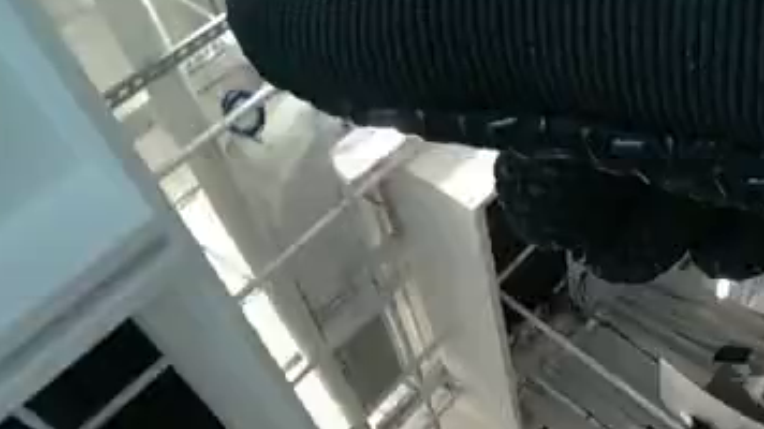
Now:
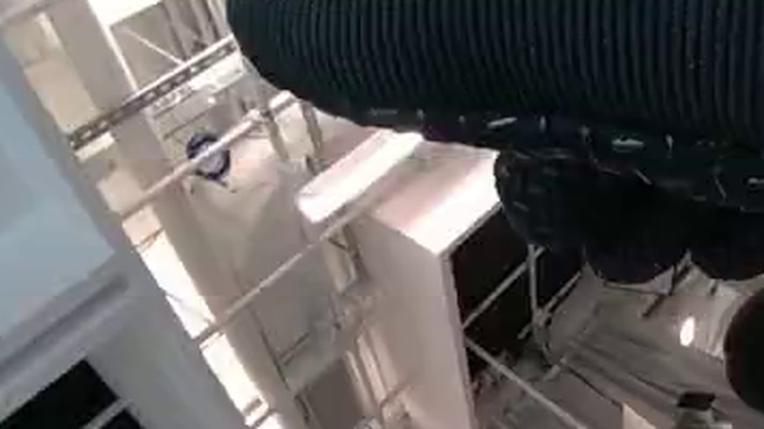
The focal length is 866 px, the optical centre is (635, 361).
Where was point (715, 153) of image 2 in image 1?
on the gripper
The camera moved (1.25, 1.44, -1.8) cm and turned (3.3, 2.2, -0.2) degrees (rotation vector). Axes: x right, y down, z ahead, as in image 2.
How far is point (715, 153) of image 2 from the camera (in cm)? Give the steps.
In image 1: it moves with the camera, so can't triangulate
Depth ≈ 7.4 cm
